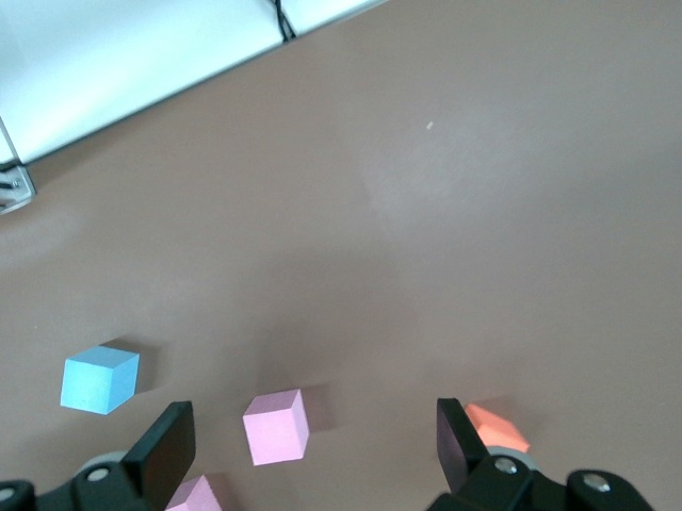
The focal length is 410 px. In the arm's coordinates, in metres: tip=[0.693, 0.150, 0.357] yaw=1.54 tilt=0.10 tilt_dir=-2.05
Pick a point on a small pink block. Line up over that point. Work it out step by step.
Small pink block: pixel (275, 423)
Spot straight below the gripper: (359, 283)
Error right in the image ≈ -0.097 m
Error up in the image ≈ -0.157 m
Image right, in the arm's axes = (cos(yaw), sin(yaw)) = (cos(1.54), sin(1.54)) = (0.031, 1.000)
Image up, in the arm's axes = (-sin(yaw), cos(yaw)) = (-1.000, 0.031)
Move = error right × image right + error up × image up = -0.097 × (0.031, 1.000) + (-0.157) × (-1.000, 0.031) = (0.154, -0.102) m
New position = tip + move = (0.693, 0.150) + (0.154, -0.102) = (0.847, 0.048) m
Length of the move = √(0.154² + (-0.102)²) = 0.185 m
Lined up before moving (within 0.02 m)? 0.185 ≥ 0.02, so no
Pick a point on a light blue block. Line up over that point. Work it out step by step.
Light blue block: pixel (100, 375)
Spot straight below the gripper: (359, 283)
Error right in the image ≈ -0.310 m
Error up in the image ≈ -0.104 m
Image right, in the arm's axes = (cos(yaw), sin(yaw)) = (cos(1.54), sin(1.54)) = (0.031, 1.000)
Image up, in the arm's axes = (-sin(yaw), cos(yaw)) = (-1.000, 0.031)
Move = error right × image right + error up × image up = -0.310 × (0.031, 1.000) + (-0.104) × (-1.000, 0.031) = (0.094, -0.313) m
New position = tip + move = (0.693, 0.150) + (0.094, -0.313) = (0.787, -0.163) m
Length of the move = √(0.094² + (-0.313)²) = 0.327 m
Lined up before moving (within 0.02 m)? 0.327 ≥ 0.02, so no
